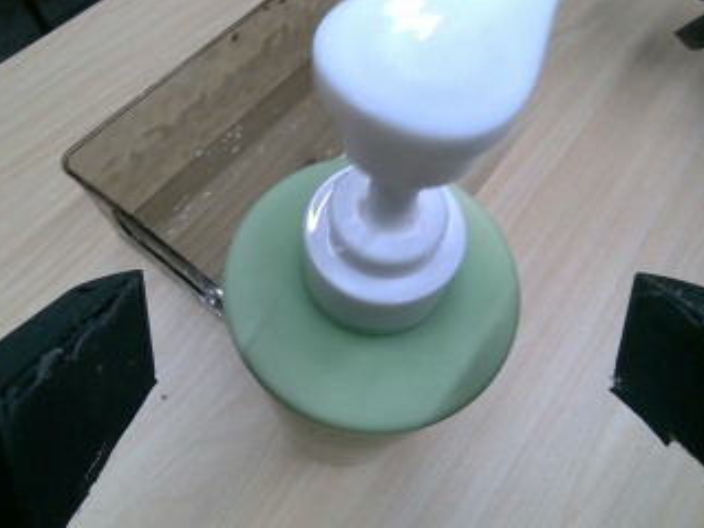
How far does the bin located at <193, 164> lie from the point of view of this shot?
Options: 175 mm | 714 mm | 353 mm
=> 353 mm
Which sits further from the lens, the green bottle located at <369, 352> or the spot at pixel <254, 451>?
Options: the green bottle located at <369, 352> | the spot at pixel <254, 451>
=> the spot at pixel <254, 451>
Which of these is closer to the viewer: the spot at pixel <197, 115> or the spot at pixel <451, 345>?
Options: the spot at pixel <451, 345> | the spot at pixel <197, 115>
=> the spot at pixel <451, 345>
Compute the depth of the spot at pixel <226, 135> in camera coordinates.
Options: 249 mm | 169 mm | 366 mm | 538 mm
=> 366 mm
